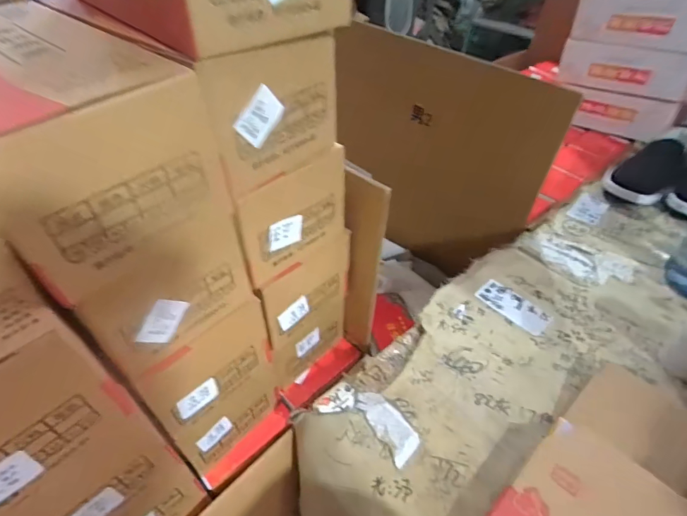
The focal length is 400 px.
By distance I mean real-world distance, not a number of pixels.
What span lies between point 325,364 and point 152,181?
1.360 ft

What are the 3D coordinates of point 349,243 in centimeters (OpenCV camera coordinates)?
(0.7, -1.7, 48.2)

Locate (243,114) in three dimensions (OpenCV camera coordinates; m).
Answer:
(-0.074, -0.106, 0.295)

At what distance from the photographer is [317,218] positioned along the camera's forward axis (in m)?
0.417

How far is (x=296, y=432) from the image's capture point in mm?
500

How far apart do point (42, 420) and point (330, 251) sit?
0.301 m

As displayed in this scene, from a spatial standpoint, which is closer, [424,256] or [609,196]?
[609,196]

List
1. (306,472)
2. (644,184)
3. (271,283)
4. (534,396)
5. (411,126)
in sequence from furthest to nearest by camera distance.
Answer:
(411,126) > (644,184) > (534,396) > (306,472) > (271,283)

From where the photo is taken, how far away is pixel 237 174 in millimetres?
316

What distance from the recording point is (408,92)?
3.596 feet

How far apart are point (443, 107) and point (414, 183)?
201mm

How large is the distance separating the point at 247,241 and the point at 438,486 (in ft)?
1.091

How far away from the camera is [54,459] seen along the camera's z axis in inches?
10.47

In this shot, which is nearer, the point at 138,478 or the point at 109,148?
the point at 109,148

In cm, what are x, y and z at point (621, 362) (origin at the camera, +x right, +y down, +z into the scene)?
(37.1, 13.9, 55.7)

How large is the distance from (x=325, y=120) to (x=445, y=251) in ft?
2.416

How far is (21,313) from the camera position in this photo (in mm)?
235

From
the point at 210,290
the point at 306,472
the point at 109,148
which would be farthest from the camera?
the point at 306,472

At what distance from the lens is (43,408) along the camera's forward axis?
9.63 inches

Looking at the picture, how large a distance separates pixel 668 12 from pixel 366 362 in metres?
1.150

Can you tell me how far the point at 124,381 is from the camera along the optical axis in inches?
12.28

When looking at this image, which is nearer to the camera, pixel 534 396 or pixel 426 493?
pixel 426 493

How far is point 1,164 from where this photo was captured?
0.599ft
